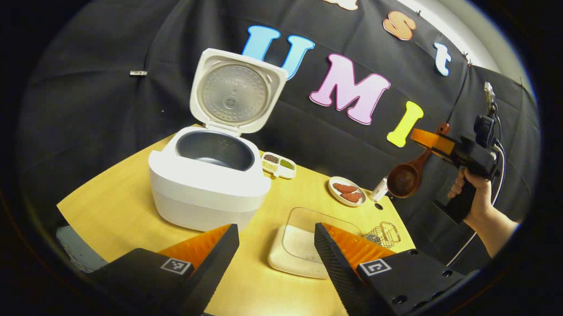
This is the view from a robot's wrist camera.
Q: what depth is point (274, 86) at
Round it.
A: The distance from the camera to point (274, 86) is 43cm.
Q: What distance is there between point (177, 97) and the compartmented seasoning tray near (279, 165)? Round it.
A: The 3D distance between point (177, 97) and the compartmented seasoning tray near (279, 165) comes to 68cm.
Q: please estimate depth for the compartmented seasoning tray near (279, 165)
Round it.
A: By my estimate, the compartmented seasoning tray near (279, 165) is 76cm from the camera.
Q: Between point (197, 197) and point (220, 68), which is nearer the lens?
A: Checking point (220, 68) against point (197, 197), the one with less depth is point (197, 197).
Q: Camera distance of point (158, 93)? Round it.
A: From the viewpoint of this photo, point (158, 93) is 72cm away.
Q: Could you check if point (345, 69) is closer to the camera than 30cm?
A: No
